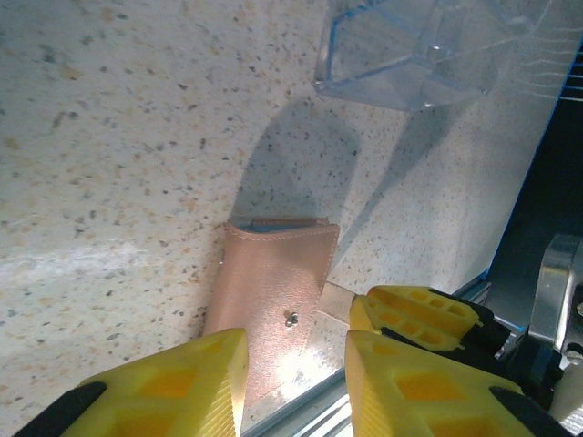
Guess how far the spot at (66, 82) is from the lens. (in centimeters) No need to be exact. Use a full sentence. Along the camera's viewing axis, the spot at (66, 82) is 10 cm out.
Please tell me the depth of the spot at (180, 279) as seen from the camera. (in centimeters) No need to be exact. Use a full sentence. From where the picture was taken, the spot at (180, 279) is about 15 cm away.
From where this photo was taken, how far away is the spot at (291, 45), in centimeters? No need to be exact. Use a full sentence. The picture puts the spot at (291, 45) at a depth of 15 cm.
